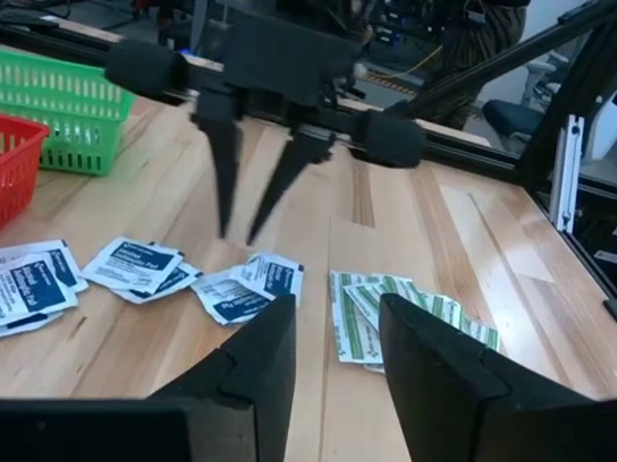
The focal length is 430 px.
**Would a small leftward step of the gripper, as seen by the wrist camera, shrink its side-to-side gap to the small white packet at (132, 265)?**
yes

**To slide the small white packet at (132, 265) to the nearest side edge of the photo, which way should it move, left or right?**
left

**If the photo were rotated a quarter turn counterclockwise, would the green basket at (56, 93) end up nearer the top or bottom?**
bottom

